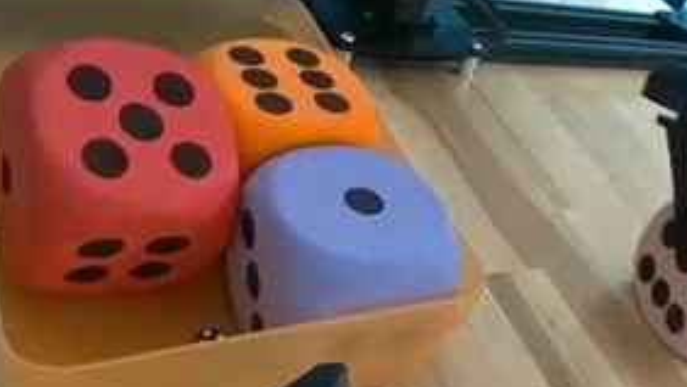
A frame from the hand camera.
what is distance of the point at (8, 256) to the camera
Round it. Reply in plain English. 33 cm from the camera.
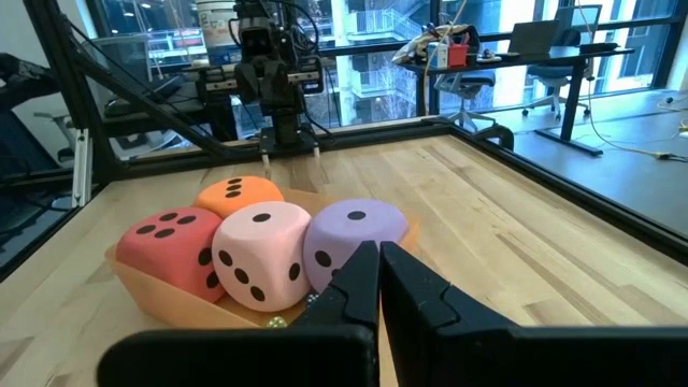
what is distance of the point at (277, 199) to the camera
Round it. Reply in plain English. 40 cm from the camera.
